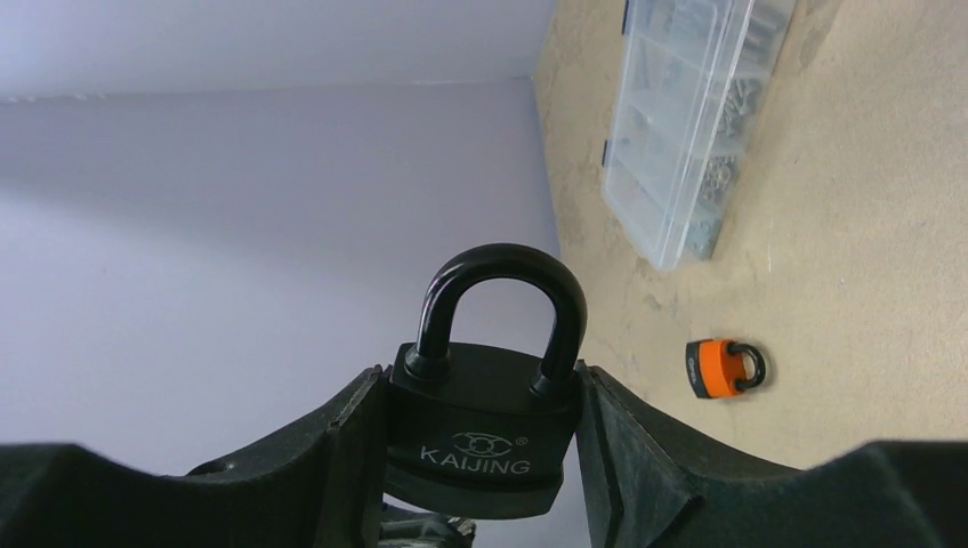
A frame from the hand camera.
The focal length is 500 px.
- the black padlock at x=485, y=400 span across (metres): 0.049
- estimated depth of the small orange padlock at x=720, y=379 (metres): 0.362
- the black padlock at x=485, y=400 depth value (metres): 0.125
- the small orange padlock at x=720, y=379 to the black padlock at x=485, y=400 straight line (metres): 0.294
